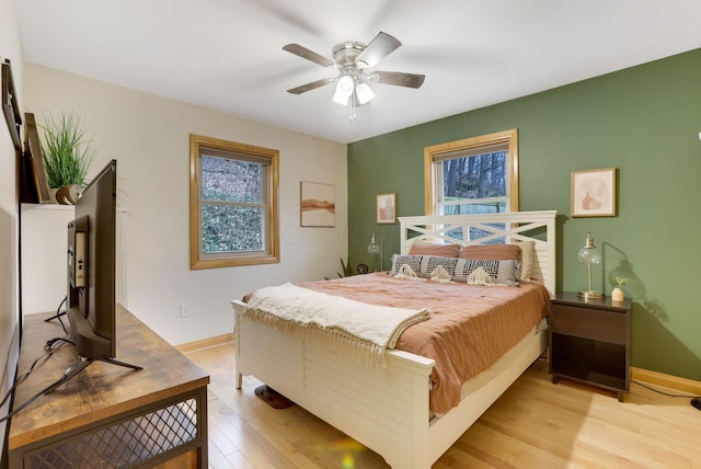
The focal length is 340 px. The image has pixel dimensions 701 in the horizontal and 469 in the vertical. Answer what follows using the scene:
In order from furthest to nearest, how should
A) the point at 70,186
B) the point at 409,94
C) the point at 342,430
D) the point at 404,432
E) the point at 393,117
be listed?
the point at 393,117 → the point at 409,94 → the point at 70,186 → the point at 342,430 → the point at 404,432

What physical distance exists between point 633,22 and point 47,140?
13.3 ft

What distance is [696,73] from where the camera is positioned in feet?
7.93

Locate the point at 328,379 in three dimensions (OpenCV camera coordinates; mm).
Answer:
(-123, 792, 1858)

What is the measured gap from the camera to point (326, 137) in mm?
4551

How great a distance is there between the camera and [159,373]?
1050 mm

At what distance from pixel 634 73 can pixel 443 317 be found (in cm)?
256

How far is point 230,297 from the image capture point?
3.66 metres

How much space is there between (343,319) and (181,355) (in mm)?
809

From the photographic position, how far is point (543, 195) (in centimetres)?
313

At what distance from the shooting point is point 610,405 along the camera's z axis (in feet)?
7.43

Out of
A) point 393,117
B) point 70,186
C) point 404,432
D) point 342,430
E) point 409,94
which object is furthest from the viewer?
point 393,117

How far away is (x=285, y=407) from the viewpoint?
7.34ft

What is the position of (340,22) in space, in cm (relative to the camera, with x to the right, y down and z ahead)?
(-6, -129, 207)

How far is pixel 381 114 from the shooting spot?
3688 millimetres

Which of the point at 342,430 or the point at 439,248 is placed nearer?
the point at 342,430

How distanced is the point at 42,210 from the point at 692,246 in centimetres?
438

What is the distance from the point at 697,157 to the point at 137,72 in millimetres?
4211

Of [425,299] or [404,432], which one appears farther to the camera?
[425,299]

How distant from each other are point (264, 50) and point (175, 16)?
1.87ft

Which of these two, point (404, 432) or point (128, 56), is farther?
point (128, 56)

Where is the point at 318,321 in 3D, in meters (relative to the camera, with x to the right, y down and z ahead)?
(-0.18, 0.48, 1.86)

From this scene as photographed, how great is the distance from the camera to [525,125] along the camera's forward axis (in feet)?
10.6
